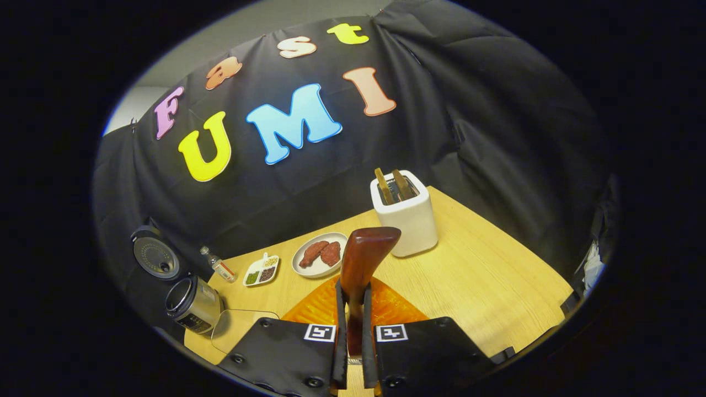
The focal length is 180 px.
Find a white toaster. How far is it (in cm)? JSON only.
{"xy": [407, 215], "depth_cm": 34.5}
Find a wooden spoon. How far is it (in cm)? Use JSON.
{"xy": [362, 264], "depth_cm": 9.8}
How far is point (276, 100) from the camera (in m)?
0.625
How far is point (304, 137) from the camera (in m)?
0.697
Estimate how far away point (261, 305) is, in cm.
38.4
